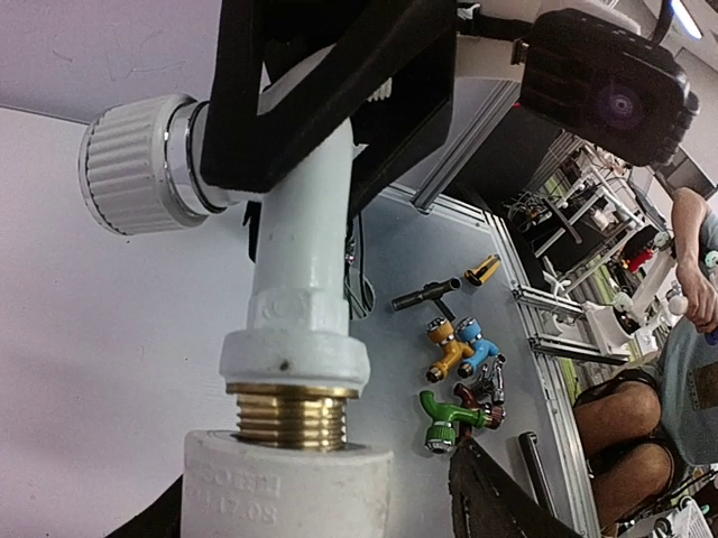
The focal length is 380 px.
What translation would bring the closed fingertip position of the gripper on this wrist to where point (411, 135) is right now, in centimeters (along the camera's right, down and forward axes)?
(1.7, -8.8, 1.0)

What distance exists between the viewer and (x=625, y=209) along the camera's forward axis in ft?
5.002

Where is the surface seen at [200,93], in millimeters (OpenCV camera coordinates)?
(-248, -281, 562)

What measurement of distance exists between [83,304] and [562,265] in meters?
2.692

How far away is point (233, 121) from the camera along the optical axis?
0.068 m

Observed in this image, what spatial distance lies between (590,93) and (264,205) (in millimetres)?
92

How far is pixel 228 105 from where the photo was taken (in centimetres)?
7.0

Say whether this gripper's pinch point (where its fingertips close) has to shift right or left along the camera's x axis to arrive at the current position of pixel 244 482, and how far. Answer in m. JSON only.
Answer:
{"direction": "left", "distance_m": 0.018}

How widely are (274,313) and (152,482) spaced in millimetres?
376

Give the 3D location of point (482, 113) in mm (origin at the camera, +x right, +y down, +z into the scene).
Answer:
(243, -271, 632)

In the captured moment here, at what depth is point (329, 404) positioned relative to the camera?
0.064m

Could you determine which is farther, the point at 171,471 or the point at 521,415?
the point at 521,415

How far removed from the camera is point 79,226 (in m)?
0.431

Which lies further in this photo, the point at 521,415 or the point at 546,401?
the point at 546,401

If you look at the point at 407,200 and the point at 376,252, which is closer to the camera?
the point at 376,252

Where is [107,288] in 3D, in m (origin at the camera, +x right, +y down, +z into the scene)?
(-0.299, 0.032, 0.407)

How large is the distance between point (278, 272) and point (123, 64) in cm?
64.6

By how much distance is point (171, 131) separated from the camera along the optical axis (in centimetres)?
7.5

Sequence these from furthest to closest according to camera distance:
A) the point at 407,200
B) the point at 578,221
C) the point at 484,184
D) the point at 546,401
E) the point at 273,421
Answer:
the point at 578,221
the point at 484,184
the point at 407,200
the point at 546,401
the point at 273,421

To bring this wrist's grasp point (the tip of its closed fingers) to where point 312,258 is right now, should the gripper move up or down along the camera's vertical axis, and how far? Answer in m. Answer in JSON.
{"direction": "up", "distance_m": 0.053}

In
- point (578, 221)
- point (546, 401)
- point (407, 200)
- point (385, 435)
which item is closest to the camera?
point (385, 435)

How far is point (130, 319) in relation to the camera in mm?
400

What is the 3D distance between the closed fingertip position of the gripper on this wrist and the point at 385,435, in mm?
397

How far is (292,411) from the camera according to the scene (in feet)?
0.201

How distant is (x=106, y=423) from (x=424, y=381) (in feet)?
1.378

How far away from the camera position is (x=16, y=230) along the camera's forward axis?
1.235 feet

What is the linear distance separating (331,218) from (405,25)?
45 millimetres
